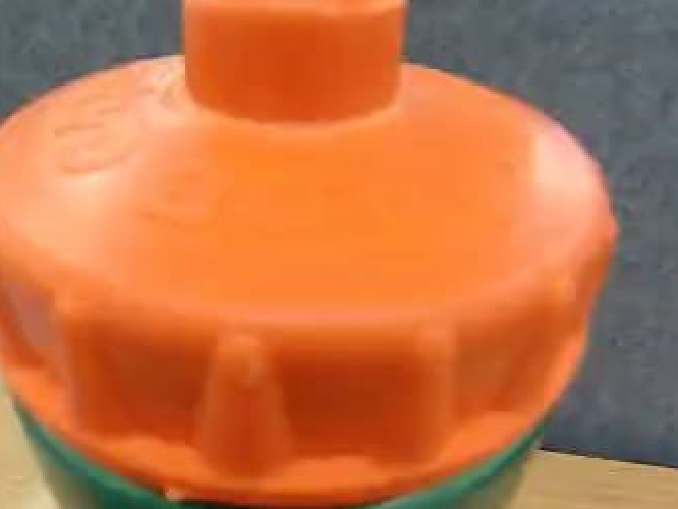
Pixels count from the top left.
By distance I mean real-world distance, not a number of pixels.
1. Quick check: how far is the spot at pixel (595, 49) from the spot at pixel (630, 263)?
approximately 0.169 meters
2. Quick check: how far is the spot at pixel (475, 13) from the spot at pixel (552, 444)?
approximately 0.414 meters
3. Quick check: how far is the spot at pixel (611, 25) from the spot at pixel (127, 11)?
approximately 0.342 meters
